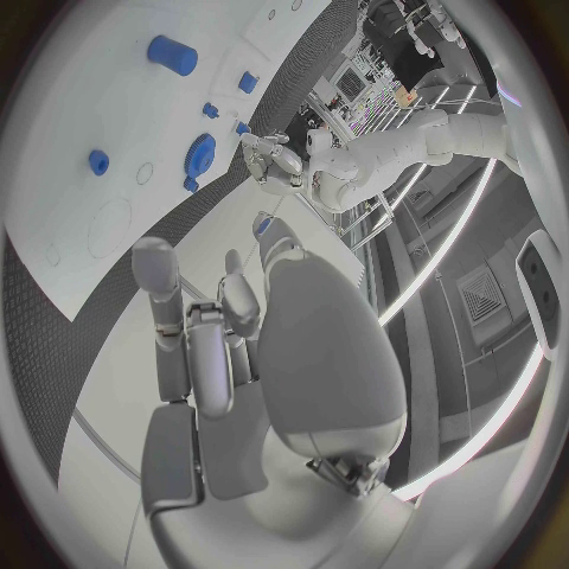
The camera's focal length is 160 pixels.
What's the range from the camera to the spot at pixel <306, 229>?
101.1 centimetres.
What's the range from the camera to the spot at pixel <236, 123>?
23.3 centimetres.
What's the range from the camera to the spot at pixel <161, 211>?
20.7 centimetres.
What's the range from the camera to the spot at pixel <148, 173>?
13.2 centimetres.
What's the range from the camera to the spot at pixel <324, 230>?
104.8 centimetres.
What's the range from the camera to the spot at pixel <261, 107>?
27.2 centimetres.
